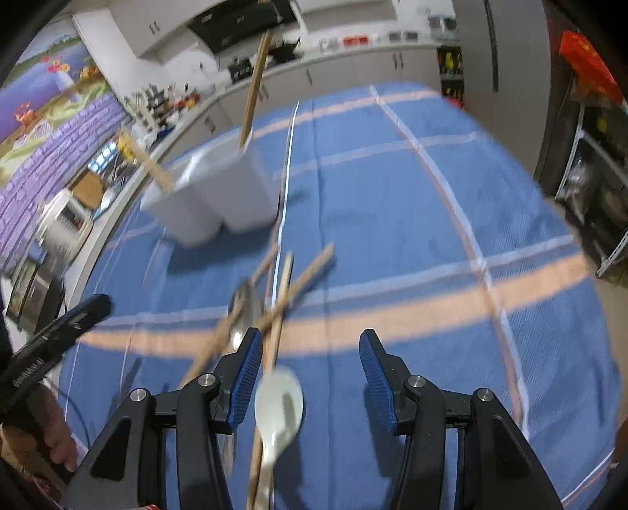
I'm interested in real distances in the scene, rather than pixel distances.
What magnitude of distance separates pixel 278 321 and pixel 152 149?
1.50m

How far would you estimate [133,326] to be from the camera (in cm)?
26.0

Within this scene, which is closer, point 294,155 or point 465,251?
point 465,251

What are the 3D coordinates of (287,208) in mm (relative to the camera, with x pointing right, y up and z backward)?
(-27, 74, -275)

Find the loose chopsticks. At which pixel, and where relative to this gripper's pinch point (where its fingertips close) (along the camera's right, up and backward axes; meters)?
(302, 277), offset (-0.007, 0.032, -0.081)

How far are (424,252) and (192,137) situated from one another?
165.6 centimetres

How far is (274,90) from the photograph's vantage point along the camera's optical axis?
63.15 inches

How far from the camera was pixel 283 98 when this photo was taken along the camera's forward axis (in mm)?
1672

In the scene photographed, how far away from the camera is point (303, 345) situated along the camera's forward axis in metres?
0.18

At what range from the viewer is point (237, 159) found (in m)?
0.20

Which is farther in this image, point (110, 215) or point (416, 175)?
point (110, 215)

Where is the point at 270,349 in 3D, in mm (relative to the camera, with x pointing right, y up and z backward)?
(-32, -63, -186)

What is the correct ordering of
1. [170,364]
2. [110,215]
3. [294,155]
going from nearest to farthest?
[170,364]
[294,155]
[110,215]

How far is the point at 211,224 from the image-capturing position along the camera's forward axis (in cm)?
27.7

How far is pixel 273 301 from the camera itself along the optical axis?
0.21 meters

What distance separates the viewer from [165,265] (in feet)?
0.99

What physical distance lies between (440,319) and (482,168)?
20.2 centimetres

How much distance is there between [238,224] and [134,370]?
8.85 inches
